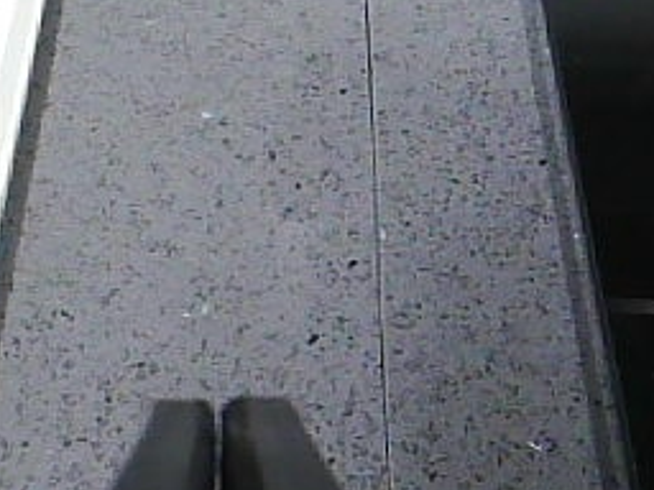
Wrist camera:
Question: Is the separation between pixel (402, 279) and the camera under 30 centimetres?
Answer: No

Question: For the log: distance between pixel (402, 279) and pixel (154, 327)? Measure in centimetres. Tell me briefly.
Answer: About 7.3 centimetres, straight-line.

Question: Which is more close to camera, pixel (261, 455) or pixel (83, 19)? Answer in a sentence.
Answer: I'd say pixel (261, 455).

